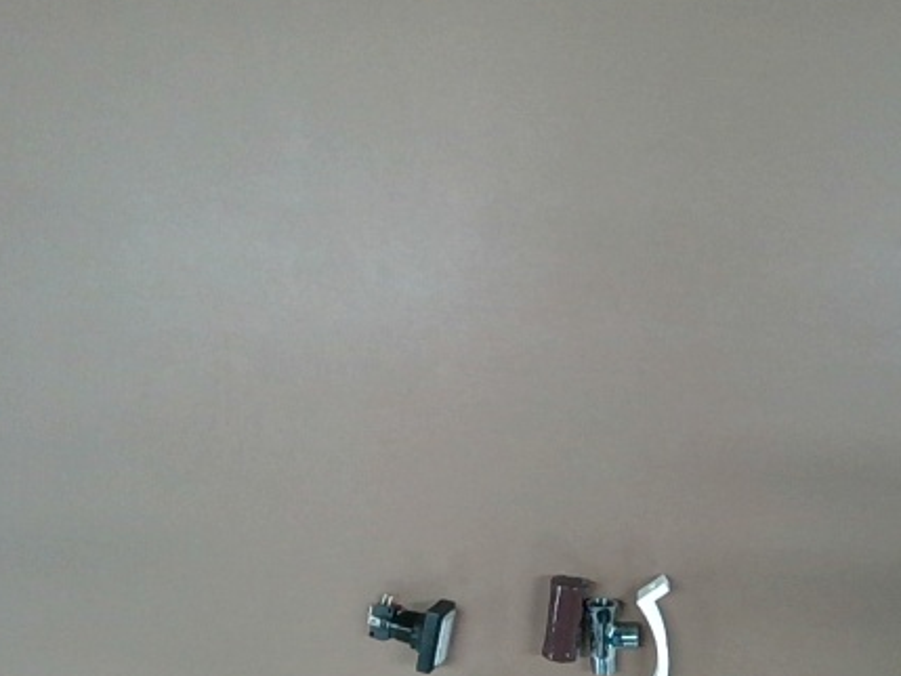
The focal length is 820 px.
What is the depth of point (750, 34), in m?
0.578
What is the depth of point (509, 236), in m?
0.606
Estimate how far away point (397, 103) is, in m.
0.597
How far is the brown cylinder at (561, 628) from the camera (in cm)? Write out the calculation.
Actual size ≈ 6.5 cm
Edges: (555, 659), (572, 575)
Size in pixels = √((572 - 555)² + (659 - 575)²) = 86 px
Depth = focal length · actual size / size in pixels = 820 · 6.5 / 86 = 62.0 cm
